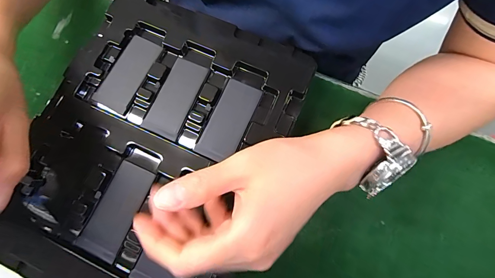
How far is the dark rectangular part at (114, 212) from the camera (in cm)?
25.2
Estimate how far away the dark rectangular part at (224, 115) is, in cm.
27.2
